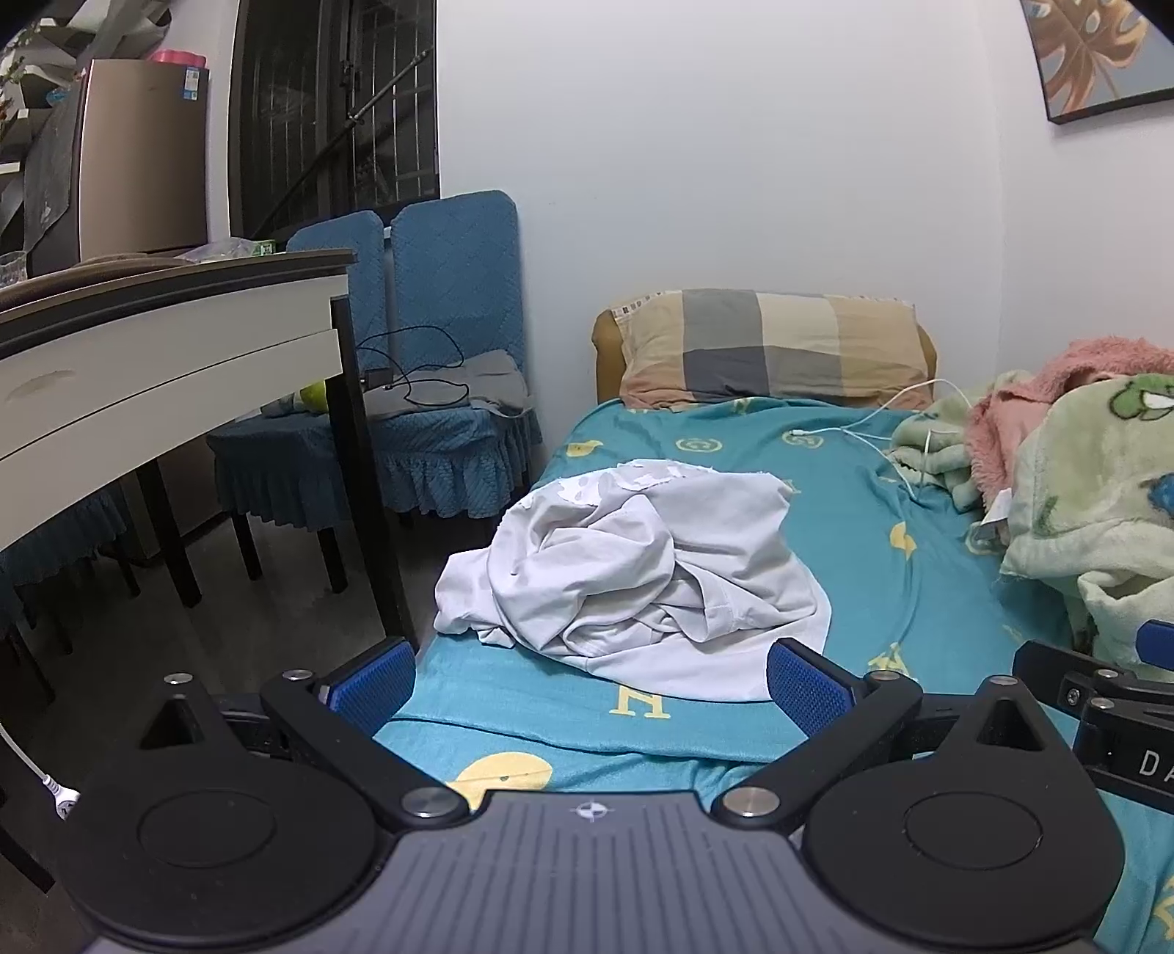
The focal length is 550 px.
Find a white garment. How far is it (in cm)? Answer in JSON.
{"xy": [646, 574], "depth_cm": 40.6}
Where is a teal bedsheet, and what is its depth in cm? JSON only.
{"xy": [923, 604], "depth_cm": 45.2}
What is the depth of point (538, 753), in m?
0.334
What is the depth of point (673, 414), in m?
0.987
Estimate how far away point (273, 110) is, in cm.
126.9
